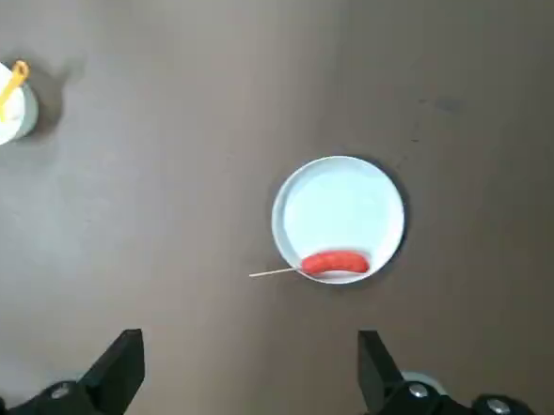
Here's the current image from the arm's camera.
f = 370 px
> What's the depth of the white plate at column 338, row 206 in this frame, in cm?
It's 52.7cm away.
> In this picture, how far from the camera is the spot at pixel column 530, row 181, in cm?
That's 51.5cm.
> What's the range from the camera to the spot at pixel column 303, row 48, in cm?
About 50.0cm.
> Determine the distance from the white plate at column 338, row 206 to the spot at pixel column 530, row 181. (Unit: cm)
Estimated: 27.4cm.
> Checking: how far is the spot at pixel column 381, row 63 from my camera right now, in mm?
500mm from the camera.
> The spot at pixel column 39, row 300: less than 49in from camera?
Yes
